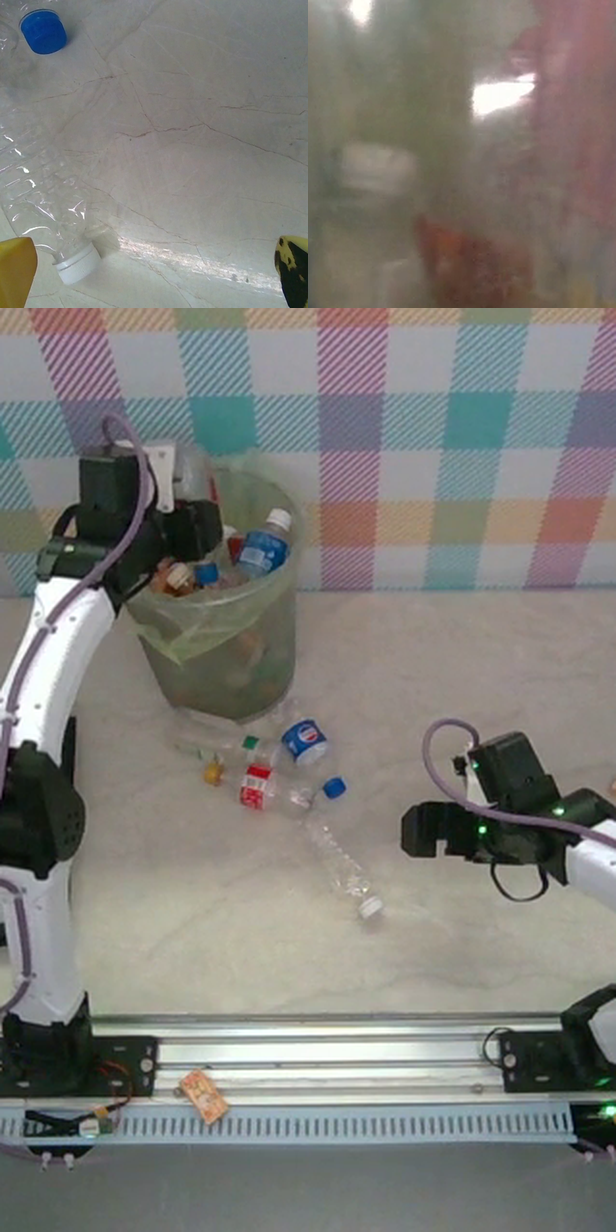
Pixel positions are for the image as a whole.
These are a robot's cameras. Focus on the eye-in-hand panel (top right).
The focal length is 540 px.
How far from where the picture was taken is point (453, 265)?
0.063 meters

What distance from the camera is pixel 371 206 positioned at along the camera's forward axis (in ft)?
0.205

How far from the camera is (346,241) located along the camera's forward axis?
0.199ft

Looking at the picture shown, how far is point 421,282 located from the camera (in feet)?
0.200

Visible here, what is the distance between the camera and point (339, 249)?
6.0 centimetres

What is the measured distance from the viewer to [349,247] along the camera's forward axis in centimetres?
6.1

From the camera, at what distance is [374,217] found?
0.204ft

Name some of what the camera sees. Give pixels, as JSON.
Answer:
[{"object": "clear bottle", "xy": [434, 75]}]
